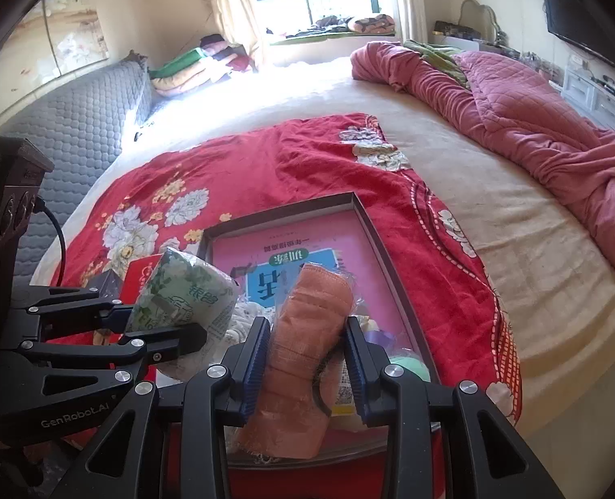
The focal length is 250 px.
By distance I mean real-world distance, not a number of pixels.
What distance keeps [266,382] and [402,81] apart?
0.928 metres

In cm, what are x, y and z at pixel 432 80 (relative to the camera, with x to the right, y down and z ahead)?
(37.3, -51.6, 55.6)

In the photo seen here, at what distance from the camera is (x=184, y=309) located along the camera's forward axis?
0.415ft

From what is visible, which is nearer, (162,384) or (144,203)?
(162,384)

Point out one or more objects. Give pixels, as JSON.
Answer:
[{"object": "box", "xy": [377, 233]}, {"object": "pink quilt", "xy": [535, 116]}]

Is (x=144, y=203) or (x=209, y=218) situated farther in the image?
(x=144, y=203)

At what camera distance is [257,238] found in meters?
0.340

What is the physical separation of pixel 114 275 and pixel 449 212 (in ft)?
1.634

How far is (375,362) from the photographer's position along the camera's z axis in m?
0.083

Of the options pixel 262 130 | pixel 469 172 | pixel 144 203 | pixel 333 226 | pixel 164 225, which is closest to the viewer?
pixel 333 226

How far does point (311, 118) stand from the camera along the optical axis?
595mm

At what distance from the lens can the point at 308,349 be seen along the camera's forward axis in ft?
0.322

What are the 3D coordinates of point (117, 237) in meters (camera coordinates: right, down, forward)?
(-0.430, -0.032, 0.448)

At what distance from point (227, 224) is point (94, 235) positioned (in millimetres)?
459

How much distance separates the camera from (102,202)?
551 mm

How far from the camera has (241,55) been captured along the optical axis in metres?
1.807

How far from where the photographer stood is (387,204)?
1.127 feet

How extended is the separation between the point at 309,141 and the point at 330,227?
0.257m
